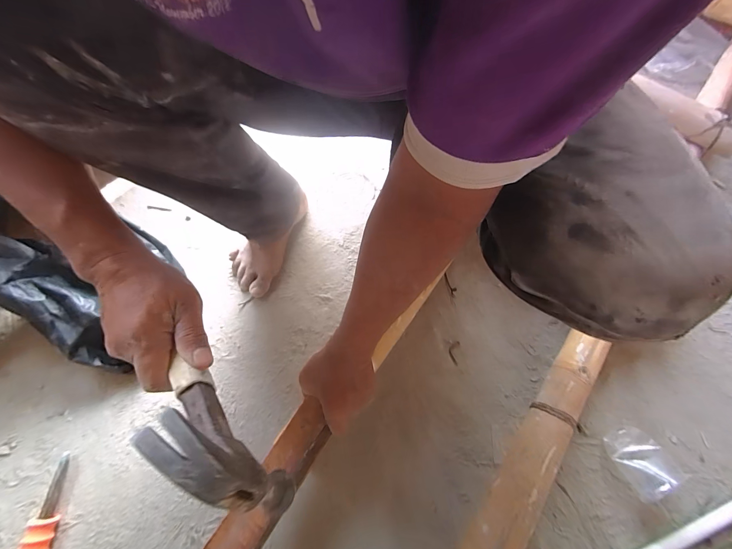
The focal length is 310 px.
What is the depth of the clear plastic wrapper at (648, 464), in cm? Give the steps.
Edges: (618, 429), (667, 495)
True size ≈ 12.1 cm
Size in pixels = √((667 − 618)² + (495 − 429)²) = 82 px
Distance from the camera = focal length × true size ÷ size in pixels = 310 × 12.1 ÷ 82 = 45.7 cm
